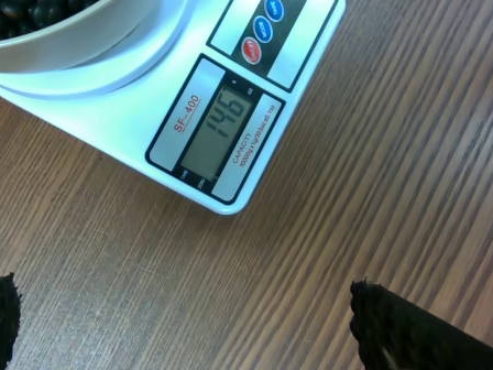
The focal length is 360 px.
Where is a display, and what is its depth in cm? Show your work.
Position in the image: (228, 111)
Edge pixels: (197, 174), (237, 93)
Size in the image = sqrt((237 - 197)^2 + (174 - 93)^2) = 90 px
Actual size: about 5.1 cm
Depth = focal length * actual size / size in the image = 360 * 5.1 / 90 = 20.4 cm
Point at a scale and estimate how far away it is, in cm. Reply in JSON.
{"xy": [182, 100], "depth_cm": 19.8}
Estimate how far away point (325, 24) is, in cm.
20.9
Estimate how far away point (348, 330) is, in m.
0.211
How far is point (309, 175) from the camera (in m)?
0.218
